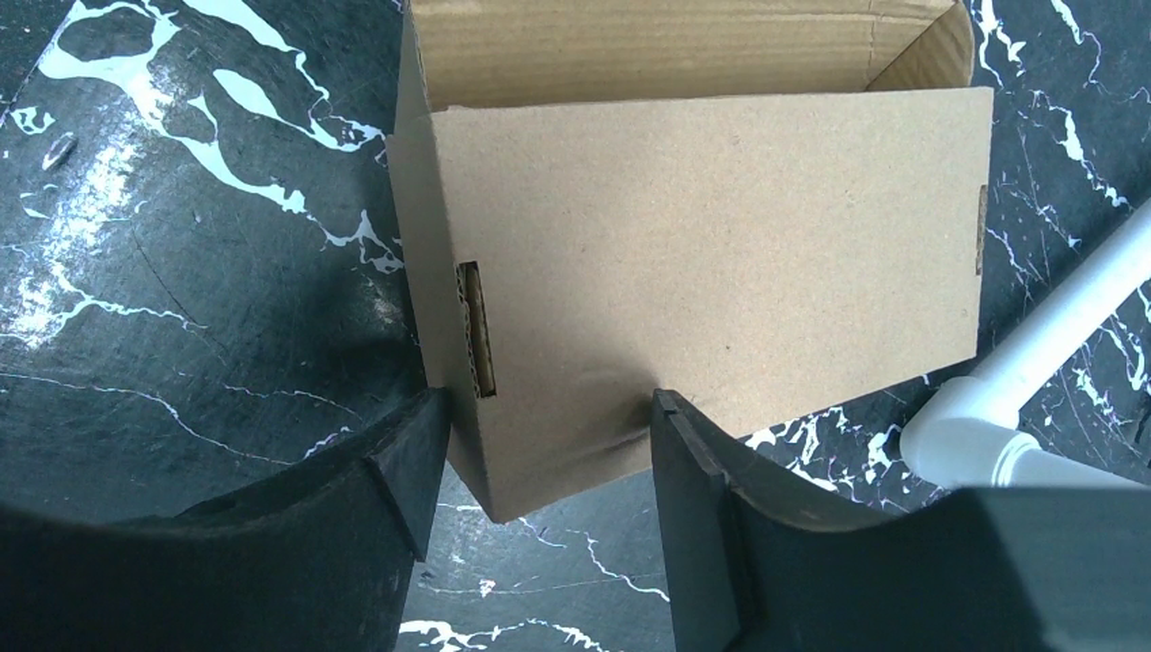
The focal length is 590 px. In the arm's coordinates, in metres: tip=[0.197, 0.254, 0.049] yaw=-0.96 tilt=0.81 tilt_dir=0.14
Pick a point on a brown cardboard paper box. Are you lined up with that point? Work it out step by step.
Brown cardboard paper box: at (688, 211)
Spot straight below the gripper: (545, 401)
Gap right in the picture: about 0.033 m
Gap up in the picture: about 0.048 m
Picture right, in the arm's axes = (cos(yaw), sin(yaw)) = (cos(-0.96), sin(-0.96)) = (0.574, -0.819)
Picture up, in the arm's axes = (-sin(yaw), cos(yaw)) = (0.819, 0.574)
Move = gap right * picture right + gap up * picture up = 0.033 * (0.574, -0.819) + 0.048 * (0.819, 0.574) = (0.058, 0.001) m
New position = tip + move = (0.197, 0.254) + (0.058, 0.001) = (0.255, 0.255) m
Distance to move = sqrt(0.058^2 + 0.001^2) = 0.058 m
Lined up (within 0.02 m)? 0.058 >= 0.02, so no
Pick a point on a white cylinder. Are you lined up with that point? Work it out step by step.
White cylinder: at (1025, 360)
Spot straight below the gripper: (545, 401)
Gap right in the picture: about 0.249 m
Gap up in the picture: about -0.017 m, after correcting for the viewing angle (in raw pixels, the point is above the landing spot)
Picture right, in the arm's axes = (cos(yaw), sin(yaw)) = (cos(-0.96), sin(-0.96)) = (0.574, -0.819)
Picture up, in the arm's axes = (-sin(yaw), cos(yaw)) = (0.819, 0.574)
Move = gap right * picture right + gap up * picture up = 0.249 * (0.574, -0.819) + (-0.017) * (0.819, 0.574) = (0.129, -0.214) m
New position = tip + move = (0.197, 0.254) + (0.129, -0.214) = (0.326, 0.040) m
Distance to move = sqrt(0.129^2 + (-0.214)^2) = 0.250 m
Lined up (within 0.02 m)? 0.250 >= 0.02, so no
